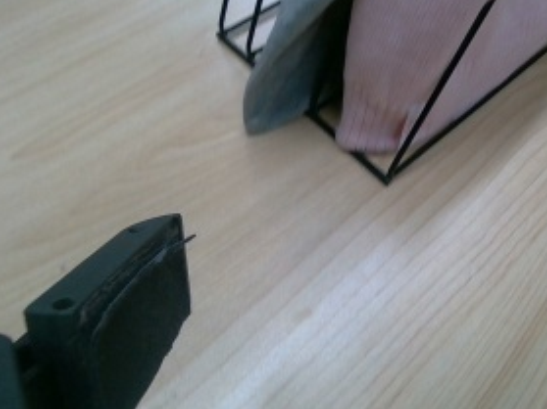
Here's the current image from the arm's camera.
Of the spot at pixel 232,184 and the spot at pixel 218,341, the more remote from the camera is the spot at pixel 232,184.
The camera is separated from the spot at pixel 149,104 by 27.1 cm.
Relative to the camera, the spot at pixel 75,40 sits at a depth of 30.6 cm.
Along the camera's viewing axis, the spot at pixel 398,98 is 19.3 cm out.
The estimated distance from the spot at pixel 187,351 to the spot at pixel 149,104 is 15.2 cm.
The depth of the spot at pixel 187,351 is 19.6 cm.
